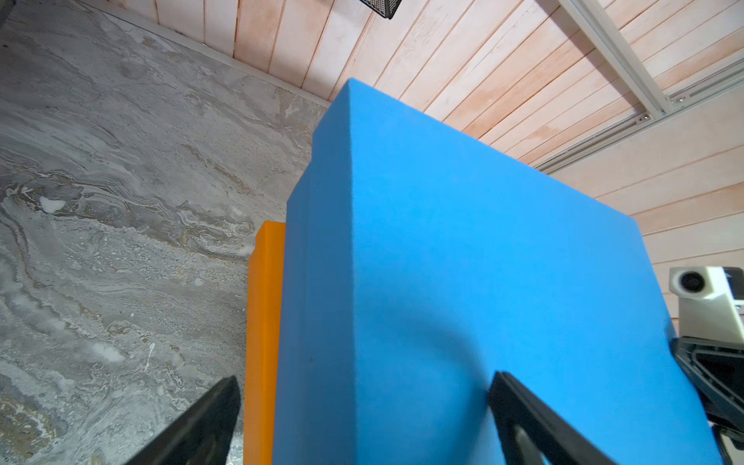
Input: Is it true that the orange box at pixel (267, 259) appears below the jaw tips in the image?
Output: nope
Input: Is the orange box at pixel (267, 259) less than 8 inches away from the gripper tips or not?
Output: yep
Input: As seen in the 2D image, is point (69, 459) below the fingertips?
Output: yep
